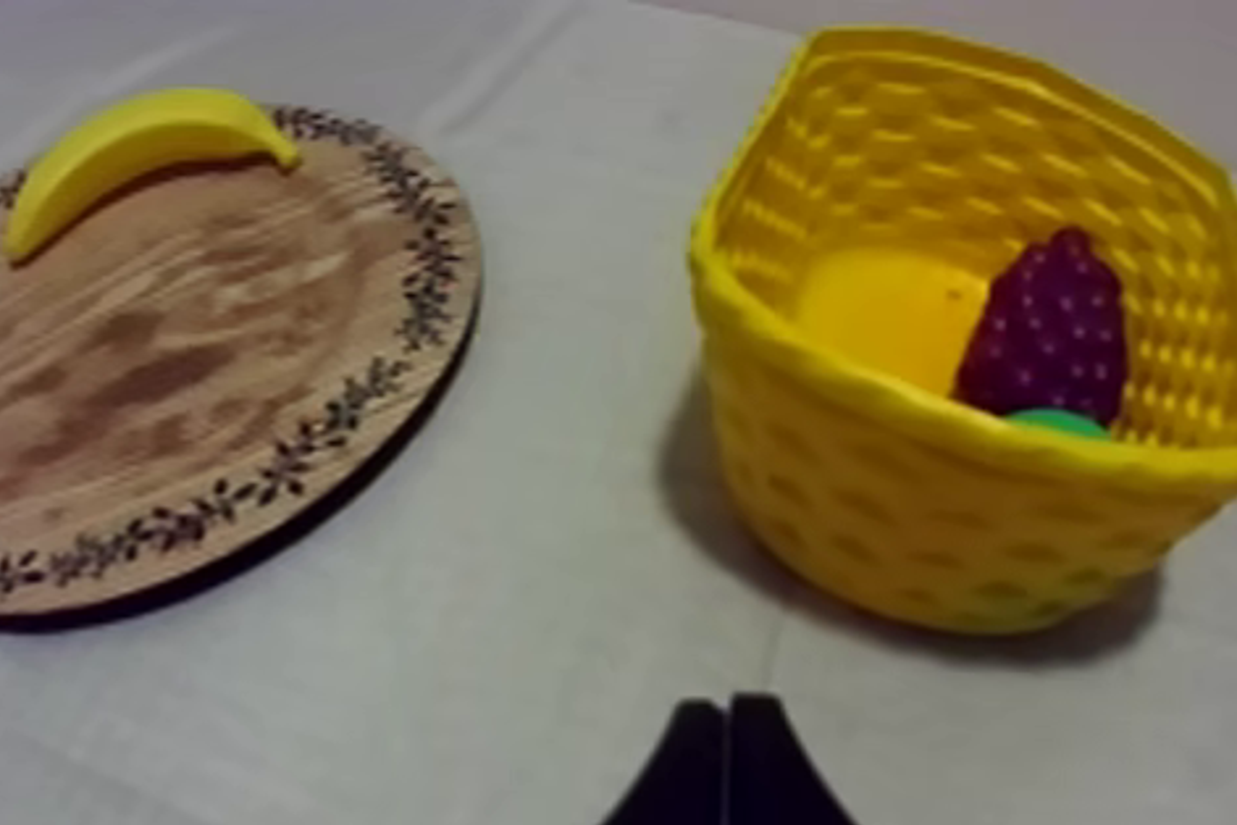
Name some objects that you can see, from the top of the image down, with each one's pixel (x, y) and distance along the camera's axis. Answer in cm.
yellow toy banana: [132, 137], 39.0 cm
purple toy grapes: [1049, 334], 36.0 cm

